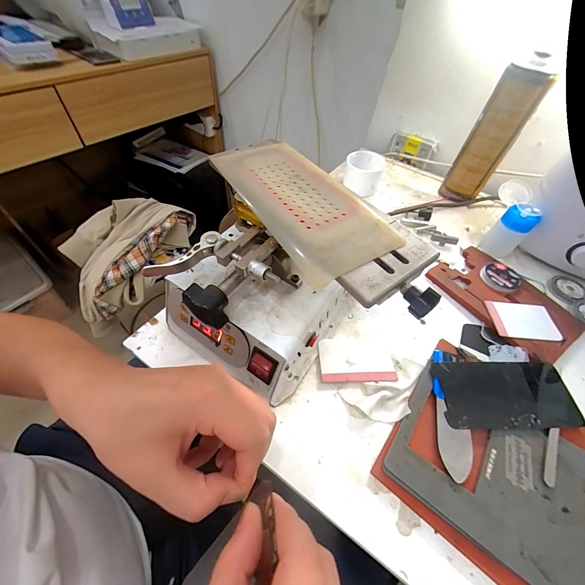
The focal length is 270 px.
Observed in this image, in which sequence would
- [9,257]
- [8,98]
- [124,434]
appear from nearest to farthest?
[124,434] < [8,98] < [9,257]

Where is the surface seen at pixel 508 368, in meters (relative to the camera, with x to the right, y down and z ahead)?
(0.229, 0.081, 0.289)

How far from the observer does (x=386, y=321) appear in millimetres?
336

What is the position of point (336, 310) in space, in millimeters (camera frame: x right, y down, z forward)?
(55, 22, 335)

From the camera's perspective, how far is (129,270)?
0.697 metres

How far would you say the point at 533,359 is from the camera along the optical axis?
30.1 cm

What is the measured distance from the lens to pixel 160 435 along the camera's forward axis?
0.522 feet

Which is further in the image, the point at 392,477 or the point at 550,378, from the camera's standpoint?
the point at 550,378

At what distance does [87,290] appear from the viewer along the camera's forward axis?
28.48 inches

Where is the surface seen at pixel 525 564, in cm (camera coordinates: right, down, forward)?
(17.2, 20.0, 20.0)

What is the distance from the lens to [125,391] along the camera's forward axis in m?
0.175

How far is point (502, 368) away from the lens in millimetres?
289

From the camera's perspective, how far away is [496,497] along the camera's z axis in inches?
8.82

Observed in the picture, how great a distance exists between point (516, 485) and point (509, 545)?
0.045 metres

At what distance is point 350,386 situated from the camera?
28.2 centimetres

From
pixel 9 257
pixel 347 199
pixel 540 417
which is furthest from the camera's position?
pixel 9 257

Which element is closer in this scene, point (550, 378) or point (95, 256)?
point (550, 378)

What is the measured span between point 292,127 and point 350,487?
3.298 feet

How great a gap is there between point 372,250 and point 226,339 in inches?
5.80

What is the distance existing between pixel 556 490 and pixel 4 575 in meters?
0.430

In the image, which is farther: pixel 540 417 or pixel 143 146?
pixel 143 146

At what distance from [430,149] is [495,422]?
18.87 inches

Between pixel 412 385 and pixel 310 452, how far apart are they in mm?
124
